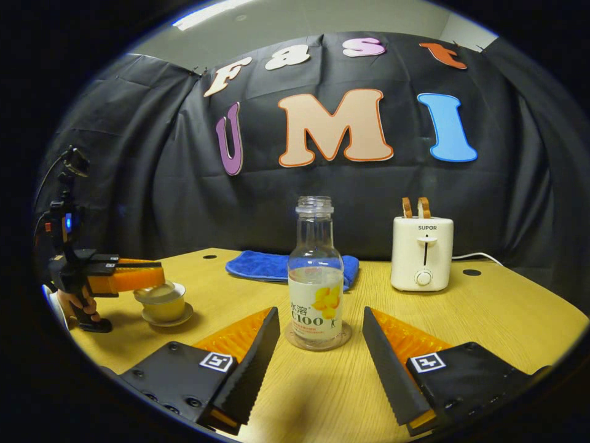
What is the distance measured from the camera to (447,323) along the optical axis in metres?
0.17

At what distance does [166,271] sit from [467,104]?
1.11 m

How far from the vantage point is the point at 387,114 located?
1.550 feet

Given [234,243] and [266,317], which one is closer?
[266,317]

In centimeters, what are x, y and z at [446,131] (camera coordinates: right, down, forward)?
(43.6, -31.8, 40.2)

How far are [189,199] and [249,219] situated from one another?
405 mm

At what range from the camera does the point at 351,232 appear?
0.57m

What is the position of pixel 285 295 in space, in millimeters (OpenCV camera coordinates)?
(-22, 156, 346)

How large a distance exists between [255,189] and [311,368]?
2.118 ft

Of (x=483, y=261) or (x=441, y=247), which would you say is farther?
(x=483, y=261)

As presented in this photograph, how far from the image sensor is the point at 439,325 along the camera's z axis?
0.18 m

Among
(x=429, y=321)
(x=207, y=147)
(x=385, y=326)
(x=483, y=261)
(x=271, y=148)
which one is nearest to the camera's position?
(x=385, y=326)

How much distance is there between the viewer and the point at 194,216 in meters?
0.87

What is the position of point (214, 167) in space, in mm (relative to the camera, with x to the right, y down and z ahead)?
(-359, -266, 785)

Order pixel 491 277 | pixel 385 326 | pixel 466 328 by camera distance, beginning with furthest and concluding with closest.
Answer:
pixel 491 277 → pixel 466 328 → pixel 385 326

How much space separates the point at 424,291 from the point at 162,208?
1279mm

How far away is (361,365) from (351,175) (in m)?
0.53

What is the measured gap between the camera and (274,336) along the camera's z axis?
4.70 inches

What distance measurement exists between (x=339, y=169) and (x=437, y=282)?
435 millimetres

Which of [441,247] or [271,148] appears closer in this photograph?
[441,247]

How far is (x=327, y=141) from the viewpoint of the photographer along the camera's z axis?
56.0 centimetres

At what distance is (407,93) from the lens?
0.43 metres

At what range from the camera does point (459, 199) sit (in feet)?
1.38
